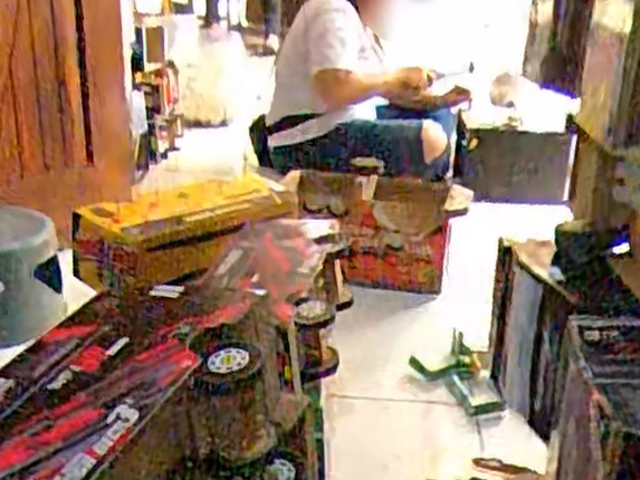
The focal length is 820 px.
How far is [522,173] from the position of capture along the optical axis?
7.584 ft

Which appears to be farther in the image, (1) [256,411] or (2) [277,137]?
(2) [277,137]

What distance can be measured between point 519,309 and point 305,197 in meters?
0.860

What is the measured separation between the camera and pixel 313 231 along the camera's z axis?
1080mm

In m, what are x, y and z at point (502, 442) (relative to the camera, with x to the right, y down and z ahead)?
(0.238, 0.265, 1.069)

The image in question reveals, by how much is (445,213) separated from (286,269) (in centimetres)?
55.4

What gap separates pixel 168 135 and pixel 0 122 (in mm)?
731

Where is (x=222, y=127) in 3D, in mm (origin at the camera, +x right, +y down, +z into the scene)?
(-278, -322, 2338)

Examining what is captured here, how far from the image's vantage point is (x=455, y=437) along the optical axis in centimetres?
108.6

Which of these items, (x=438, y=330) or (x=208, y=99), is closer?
(x=438, y=330)

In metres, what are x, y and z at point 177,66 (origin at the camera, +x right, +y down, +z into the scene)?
(-0.425, -0.517, 2.426)

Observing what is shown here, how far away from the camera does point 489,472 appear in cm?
100.9

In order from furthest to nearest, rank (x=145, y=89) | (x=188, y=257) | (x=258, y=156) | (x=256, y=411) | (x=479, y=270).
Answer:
(x=258, y=156), (x=145, y=89), (x=479, y=270), (x=188, y=257), (x=256, y=411)

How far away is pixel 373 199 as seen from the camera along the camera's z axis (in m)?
1.523

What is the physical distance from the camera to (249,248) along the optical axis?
104.1 cm

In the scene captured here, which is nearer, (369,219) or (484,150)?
(369,219)

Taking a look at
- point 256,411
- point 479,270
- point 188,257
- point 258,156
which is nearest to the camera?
point 256,411

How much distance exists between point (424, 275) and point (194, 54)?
46.75 inches

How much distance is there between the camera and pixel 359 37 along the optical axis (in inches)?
76.89

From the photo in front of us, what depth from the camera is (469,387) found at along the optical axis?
3.926 feet

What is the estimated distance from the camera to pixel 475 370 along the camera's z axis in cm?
124.2

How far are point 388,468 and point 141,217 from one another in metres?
0.455

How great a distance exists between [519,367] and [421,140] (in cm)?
133.4
